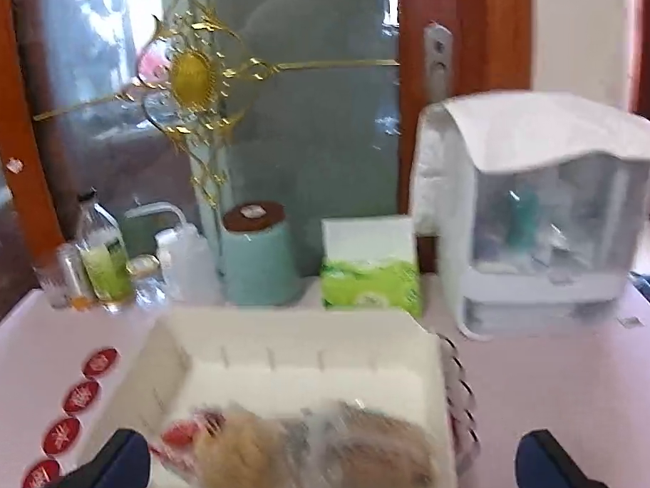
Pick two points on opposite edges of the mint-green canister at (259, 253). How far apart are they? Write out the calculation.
Actual size ≈ 9.7 cm
Edges: (222, 256), (292, 251)
Apparent size = √((292 − 222)² + (256 − 251)²) = 70 px
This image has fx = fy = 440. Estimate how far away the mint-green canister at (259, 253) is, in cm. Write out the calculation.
Depth = focal length × actual size / apparent size = 440 × 9.7 / 70 = 61.0 cm
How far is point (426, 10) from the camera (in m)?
0.475
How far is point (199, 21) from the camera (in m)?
0.492
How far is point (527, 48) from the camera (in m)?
0.475
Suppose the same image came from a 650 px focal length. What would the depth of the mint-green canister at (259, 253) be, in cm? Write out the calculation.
Depth = focal length × actual size / apparent size = 650 × 9.7 / 70 = 90.1 cm
